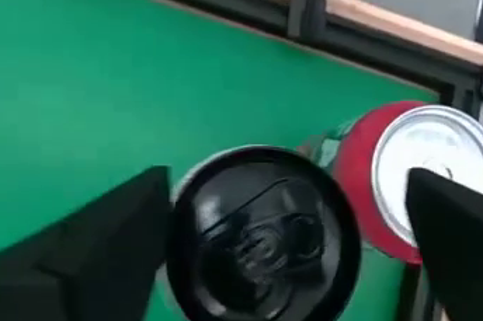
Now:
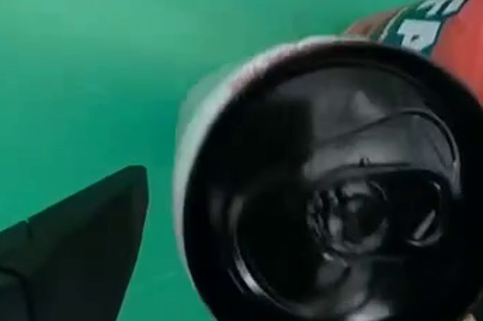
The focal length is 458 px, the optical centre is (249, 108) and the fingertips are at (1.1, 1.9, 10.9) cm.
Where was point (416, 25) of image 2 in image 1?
[329, 143]
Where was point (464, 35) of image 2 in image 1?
[349, 150]
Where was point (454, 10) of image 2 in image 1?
[347, 132]
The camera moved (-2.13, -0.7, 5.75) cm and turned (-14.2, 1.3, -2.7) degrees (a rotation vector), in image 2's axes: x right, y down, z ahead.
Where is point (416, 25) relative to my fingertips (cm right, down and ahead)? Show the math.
In image 1: (329, 143)
Lens distortion: small
Without the rotation = (329, 143) rotated by (14.2, -1.3, 2.7) degrees = (320, 32)
Disparity in x = 320 - 416 = -96 px
Pixels from centre = 320 - 249 = 71 px
Depth = (focal length * move right - pixels from centre * move ahead) / disparity = (458 * (-2.13) - 71 * 5.75) / (-96) = (-975.54 - 408.25) / (-96) = -1383.79 / (-96) = 14.4 cm
Right of the camera = (x - centre x) * depth / focal length = (416 - 249) * 14.4 / 458 = 5.3 cm
Down from the camera = (y - centre y) * depth / focal length = (25 - 108) * 14.4 / 458 = -2.6 cm
Offset = (right, down, depth) - fingertips = (5.3, -2.6, 14.4) - (1.1, 1.9, 10.9) = (4.2, -4.5, 3.5) cm
Between the fingers? no
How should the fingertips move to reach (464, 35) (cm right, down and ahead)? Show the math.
In image 1: (349, 150)
Lens distortion: small
Without the rotation = (349, 150) rotated by (14.2, -1.3, 2.7) degrees = (339, 40)
Disparity in x = 339 - 464 = -125 px
Pixels from centre = 339 - 249 = 90 px
Depth = (focal length * move right - pixels from centre * move ahead) / disparity = (458 * (-2.13) - 90 * 5.75) / (-125) = (-975.54 - 517.5) / (-125) = -1493.04 / (-125) = 11.9 cm
Right of the camera = (x - centre x) * depth / focal length = (464 - 249) * 11.9 / 458 = 5.6 cm
Down from the camera = (y - centre y) * depth / focal length = (35 - 108) * 11.9 / 458 = -1.9 cm
Offset = (right, down, depth) - fingertips = (5.6, -1.9, 11.9) - (1.1, 1.9, 10.9) = (4.5, -3.8, 1.0) cm
Between the fingers? no
